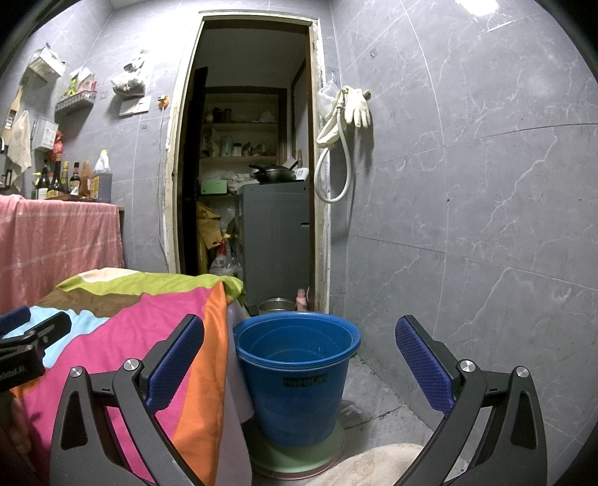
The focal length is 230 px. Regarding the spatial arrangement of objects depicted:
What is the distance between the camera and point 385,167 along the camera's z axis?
2.484ft

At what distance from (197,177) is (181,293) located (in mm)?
1621

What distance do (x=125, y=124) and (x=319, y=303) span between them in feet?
4.372

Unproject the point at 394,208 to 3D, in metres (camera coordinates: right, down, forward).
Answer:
(0.337, -0.141, 0.731)

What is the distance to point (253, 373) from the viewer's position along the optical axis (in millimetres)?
353

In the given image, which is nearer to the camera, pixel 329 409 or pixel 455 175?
pixel 329 409

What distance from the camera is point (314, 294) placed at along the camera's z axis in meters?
1.161

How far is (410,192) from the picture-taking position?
645 mm

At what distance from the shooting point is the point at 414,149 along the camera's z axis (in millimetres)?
598

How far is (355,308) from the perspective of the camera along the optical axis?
103.6cm

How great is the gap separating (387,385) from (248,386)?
643 millimetres

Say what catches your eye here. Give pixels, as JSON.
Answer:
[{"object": "green round mat", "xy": [299, 454]}, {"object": "pink-covered counter", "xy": [56, 239]}]

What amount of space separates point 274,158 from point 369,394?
7.009 ft

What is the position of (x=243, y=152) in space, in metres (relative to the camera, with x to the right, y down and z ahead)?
(-0.531, -0.966, 2.111)

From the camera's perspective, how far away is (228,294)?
452 millimetres

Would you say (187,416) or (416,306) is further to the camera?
(416,306)

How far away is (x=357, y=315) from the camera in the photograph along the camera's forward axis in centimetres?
101.5

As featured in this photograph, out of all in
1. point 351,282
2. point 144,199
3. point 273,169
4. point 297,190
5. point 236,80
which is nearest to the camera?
point 144,199
